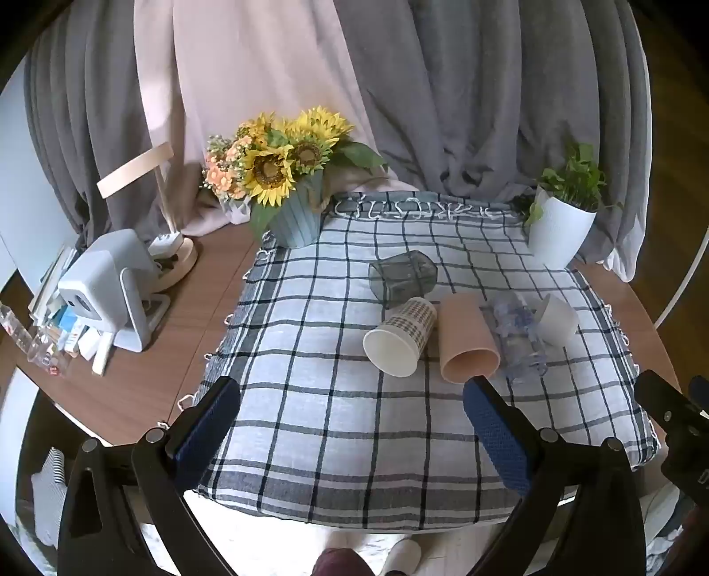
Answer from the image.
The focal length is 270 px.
> How long is the gingham-patterned paper cup at (395,344)? Reply in plain English.
It comes to about 105 millimetres.
> Which has the larger depth value, the white pot or the plain pink cup at (464,324)? Reply in plain English.
The white pot lies farther out.
> Estimate the camera's range to the white cup at (557,321). Reply in plain English.
Approximately 306 millimetres.
